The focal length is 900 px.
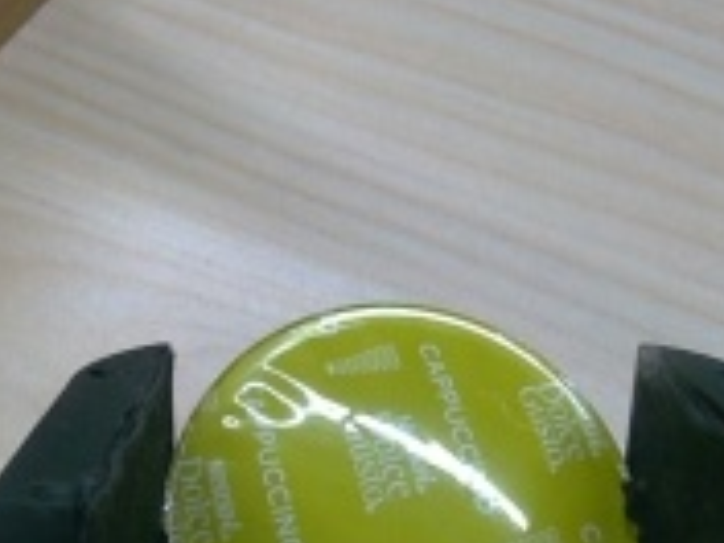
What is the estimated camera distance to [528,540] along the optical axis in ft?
0.269

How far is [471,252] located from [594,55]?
0.194ft

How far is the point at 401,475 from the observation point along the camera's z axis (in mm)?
84

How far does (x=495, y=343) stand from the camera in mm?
93

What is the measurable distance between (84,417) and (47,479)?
0.035 ft

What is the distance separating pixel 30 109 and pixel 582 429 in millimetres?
137

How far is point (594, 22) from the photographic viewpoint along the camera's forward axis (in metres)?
0.201

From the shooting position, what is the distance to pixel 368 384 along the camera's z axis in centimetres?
8.9

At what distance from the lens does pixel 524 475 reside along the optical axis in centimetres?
8.5

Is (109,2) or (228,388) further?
(109,2)

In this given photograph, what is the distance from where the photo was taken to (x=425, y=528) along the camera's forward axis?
81 millimetres

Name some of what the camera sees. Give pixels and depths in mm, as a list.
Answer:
- yellow-green capsule [401, 536]: 81 mm

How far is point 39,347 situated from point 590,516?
0.336 ft

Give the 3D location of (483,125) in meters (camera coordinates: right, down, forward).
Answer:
(0.024, -0.029, 0.183)

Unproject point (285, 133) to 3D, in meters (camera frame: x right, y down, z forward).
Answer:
(-0.015, -0.027, 0.180)

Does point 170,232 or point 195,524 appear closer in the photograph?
point 195,524

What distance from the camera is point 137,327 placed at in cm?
15.4

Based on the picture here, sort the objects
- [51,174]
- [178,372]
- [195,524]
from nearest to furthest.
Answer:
1. [195,524]
2. [178,372]
3. [51,174]
